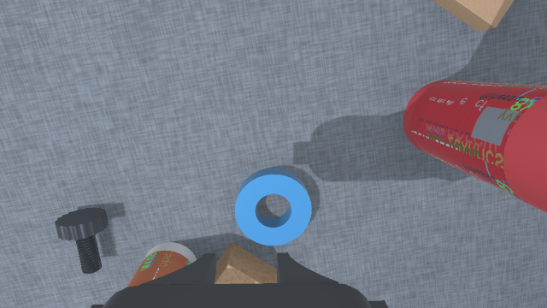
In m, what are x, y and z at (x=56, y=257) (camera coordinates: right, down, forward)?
(-0.205, 0.098, 0.314)

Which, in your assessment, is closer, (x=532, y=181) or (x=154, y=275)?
(x=532, y=181)

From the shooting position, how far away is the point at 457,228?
0.325 m

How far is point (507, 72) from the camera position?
0.951 ft

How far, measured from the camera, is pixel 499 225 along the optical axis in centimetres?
32.7

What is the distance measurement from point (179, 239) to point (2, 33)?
0.732 ft

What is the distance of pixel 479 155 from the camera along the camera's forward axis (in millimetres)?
195

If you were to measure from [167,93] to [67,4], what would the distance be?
100 mm

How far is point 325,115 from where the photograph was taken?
0.957ft

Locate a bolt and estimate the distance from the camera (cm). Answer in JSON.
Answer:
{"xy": [84, 231], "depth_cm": 27.0}

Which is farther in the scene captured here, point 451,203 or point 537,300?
point 537,300

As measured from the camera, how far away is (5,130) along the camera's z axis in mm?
282

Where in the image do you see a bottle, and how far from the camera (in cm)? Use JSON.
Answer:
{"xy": [485, 133], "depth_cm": 19.0}

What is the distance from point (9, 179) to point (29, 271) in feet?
0.303

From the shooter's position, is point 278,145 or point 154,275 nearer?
point 154,275

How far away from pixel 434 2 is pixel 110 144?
11.75 inches

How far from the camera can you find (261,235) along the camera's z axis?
297 millimetres

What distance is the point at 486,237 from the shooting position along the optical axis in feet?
1.080

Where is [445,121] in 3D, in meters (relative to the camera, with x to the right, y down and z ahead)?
(0.120, -0.023, 0.230)
